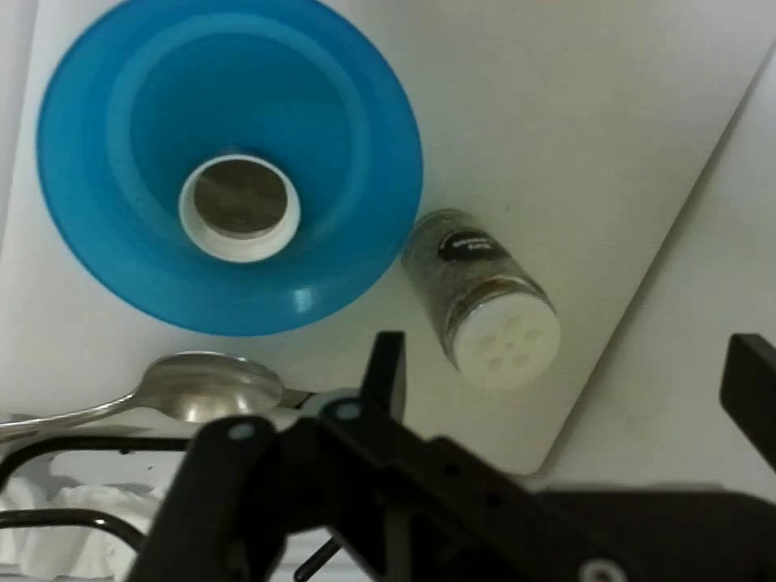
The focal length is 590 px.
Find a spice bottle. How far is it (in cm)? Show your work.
Pixel: (463, 272)
Endpoints: (434, 332), (522, 266)
Size in pixels = √((522 - 434)² + (332 - 266)²) = 110 px
Actual size ≈ 4.1 cm
Depth = focal length × actual size / size in pixels = 590 × 4.1 / 110 = 22.0 cm
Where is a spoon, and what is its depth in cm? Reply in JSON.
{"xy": [208, 387], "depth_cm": 26.0}
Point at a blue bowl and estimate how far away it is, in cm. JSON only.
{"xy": [268, 106], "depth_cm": 23.2}
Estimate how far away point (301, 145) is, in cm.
24.2
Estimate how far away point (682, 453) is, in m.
0.308
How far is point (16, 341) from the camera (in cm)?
24.5
